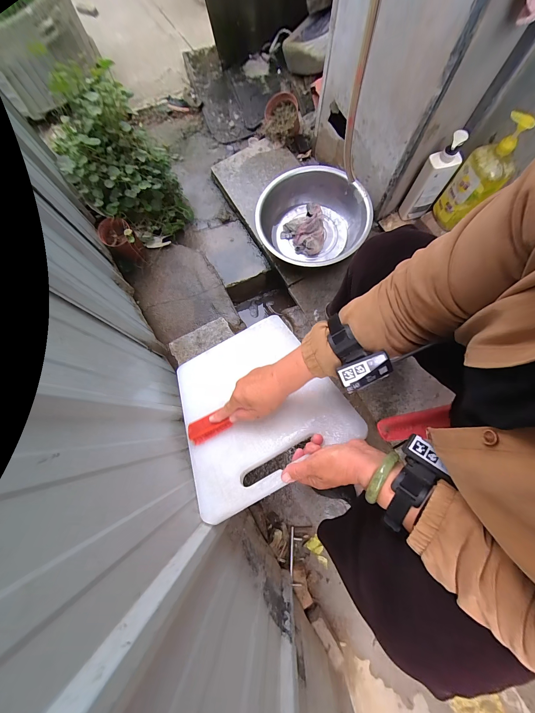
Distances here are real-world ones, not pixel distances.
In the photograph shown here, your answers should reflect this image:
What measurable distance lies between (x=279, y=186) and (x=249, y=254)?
233 mm

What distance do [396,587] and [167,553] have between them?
267 mm

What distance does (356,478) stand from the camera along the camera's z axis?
353mm

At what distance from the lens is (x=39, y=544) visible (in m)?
0.19

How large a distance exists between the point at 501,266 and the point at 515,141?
708 mm

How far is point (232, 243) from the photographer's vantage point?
3.225 feet

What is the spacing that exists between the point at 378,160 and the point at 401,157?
0.08m

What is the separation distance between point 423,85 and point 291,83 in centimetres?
69.8

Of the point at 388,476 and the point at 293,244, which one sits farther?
the point at 293,244

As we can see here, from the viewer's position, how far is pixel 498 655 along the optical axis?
0.820 feet

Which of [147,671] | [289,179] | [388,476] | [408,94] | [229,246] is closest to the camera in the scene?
[147,671]

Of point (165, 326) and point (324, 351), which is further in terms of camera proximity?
point (165, 326)

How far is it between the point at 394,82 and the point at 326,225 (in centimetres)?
36.4

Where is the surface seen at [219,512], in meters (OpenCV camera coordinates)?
(-0.073, 0.236, 0.401)

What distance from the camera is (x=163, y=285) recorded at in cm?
89.7

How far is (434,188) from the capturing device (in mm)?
771

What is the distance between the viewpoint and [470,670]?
0.849ft

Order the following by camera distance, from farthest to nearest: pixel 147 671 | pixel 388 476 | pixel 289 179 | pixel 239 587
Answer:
pixel 289 179 → pixel 239 587 → pixel 388 476 → pixel 147 671

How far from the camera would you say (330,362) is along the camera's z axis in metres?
0.38

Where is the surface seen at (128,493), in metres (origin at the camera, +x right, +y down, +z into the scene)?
(-0.157, 0.155, 0.301)

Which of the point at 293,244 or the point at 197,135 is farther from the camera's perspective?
the point at 197,135

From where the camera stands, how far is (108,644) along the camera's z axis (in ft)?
0.61

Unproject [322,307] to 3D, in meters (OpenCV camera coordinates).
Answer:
(0.177, -0.160, 0.866)
